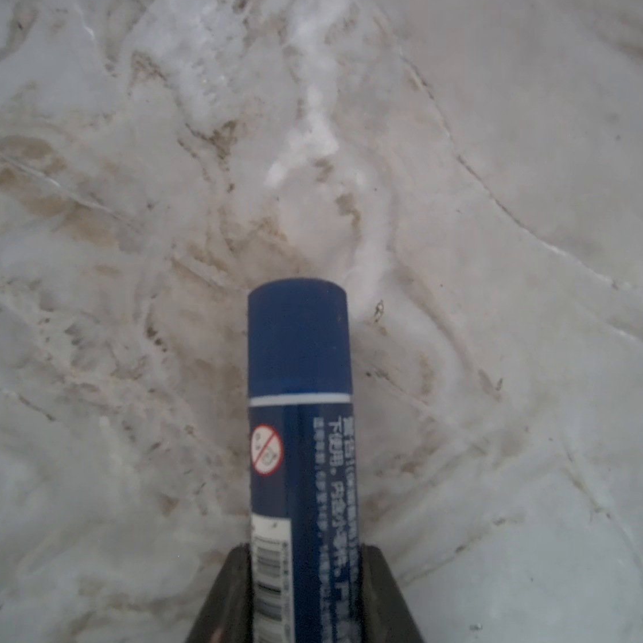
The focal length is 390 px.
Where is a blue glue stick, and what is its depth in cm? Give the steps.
Position in the image: (299, 402)
Edges: (251, 481), (356, 478)
Span in the image = sqrt((356 - 251)**2 + (481 - 478)**2) = 105 px
True span ~ 2.2 cm
Depth = focal length * true span / span in the image = 390 * 2.2 / 105 = 8.2 cm
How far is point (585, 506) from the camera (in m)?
0.100
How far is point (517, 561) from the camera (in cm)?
9.9
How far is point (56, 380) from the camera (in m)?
0.113
